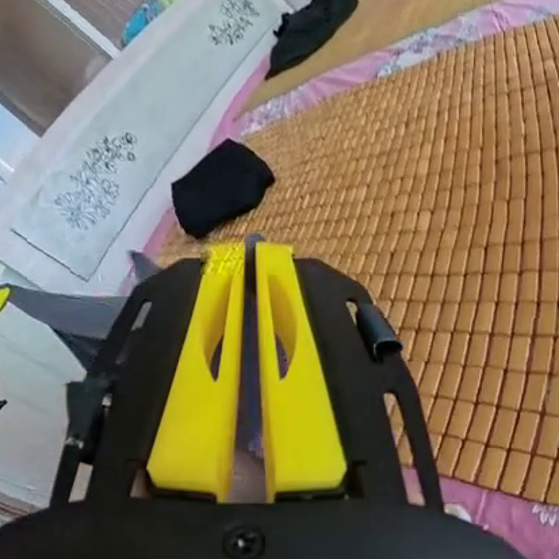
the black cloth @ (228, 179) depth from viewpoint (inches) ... 38.0
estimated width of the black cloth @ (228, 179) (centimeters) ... 26.8
